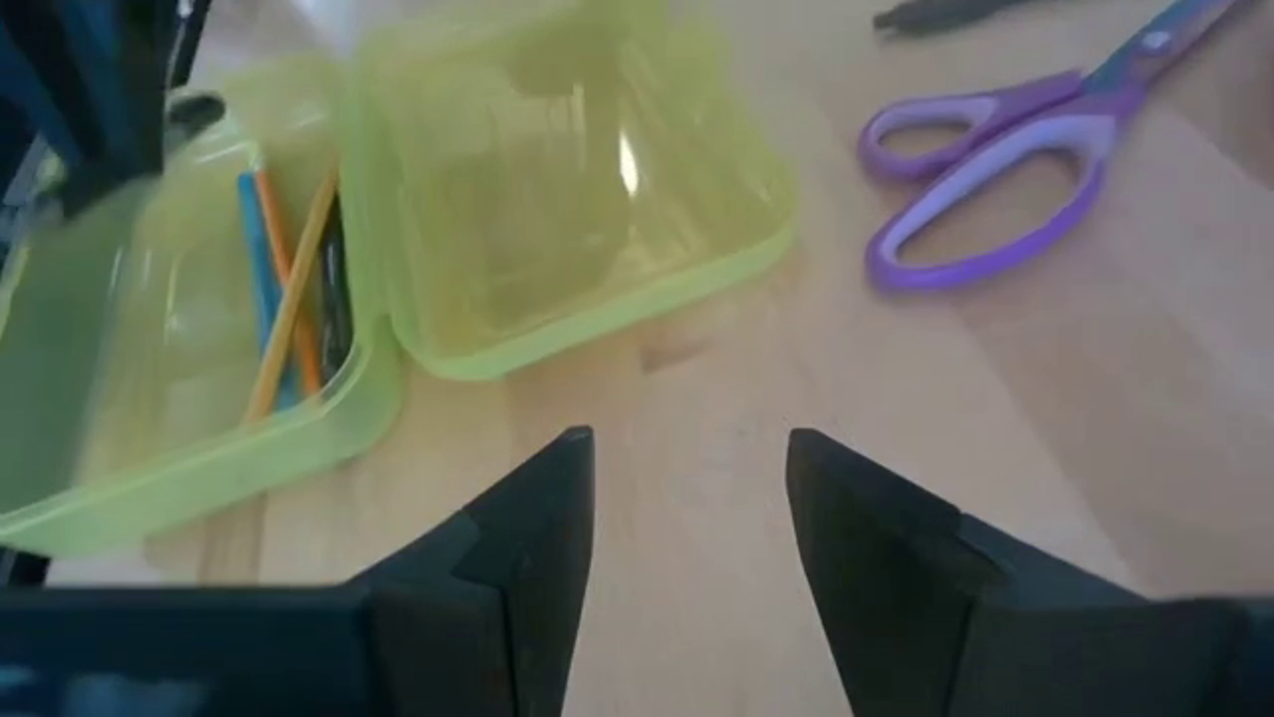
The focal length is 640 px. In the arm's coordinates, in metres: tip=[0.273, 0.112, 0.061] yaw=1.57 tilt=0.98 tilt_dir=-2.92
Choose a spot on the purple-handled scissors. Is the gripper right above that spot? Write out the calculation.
Purple-handled scissors: pixel (1063, 112)
Where the gripper would land: (764, 579)
Offset right in the picture ≈ 0.112 m
Offset up in the picture ≈ 0.134 m
Picture right, in the arm's axes = (cos(yaw), sin(yaw)) = (cos(1.57), sin(1.57)) = (0.001, 1.000)
Picture up, in the arm's axes = (-sin(yaw), cos(yaw)) = (-1.000, 0.001)
Move = offset right × picture right + offset up × picture up = 0.112 × (0.001, 1.000) + 0.134 × (-1.000, 0.001) = (-0.134, 0.112) m
Goal = tip + move = (0.273, 0.112) + (-0.134, 0.112) = (0.139, 0.224) m
Distance to move = √((-0.134)² + 0.112²) = 0.175 m
Lined up (within 0.02 m)? 0.175 ≥ 0.02, so no
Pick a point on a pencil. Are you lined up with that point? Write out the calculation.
Pencil: pixel (315, 218)
Where the gripper would land: (764, 579)
Offset right in the picture ≈ -0.168 m
Offset up in the picture ≈ 0.152 m
Picture right, in the arm's axes = (cos(yaw), sin(yaw)) = (cos(1.57), sin(1.57)) = (0.001, 1.000)
Picture up, in the arm's axes = (-sin(yaw), cos(yaw)) = (-1.000, 0.001)
Move = offset right × picture right + offset up × picture up = -0.168 × (0.001, 1.000) + 0.152 × (-1.000, 0.001) = (-0.152, -0.168) m
Goal = tip + move = (0.273, 0.112) + (-0.152, -0.168) = (0.121, -0.056) m
Distance to move = √((-0.152)² + (-0.168)²) = 0.227 m
Lined up (within 0.02 m)? 0.227 ≥ 0.02, so no
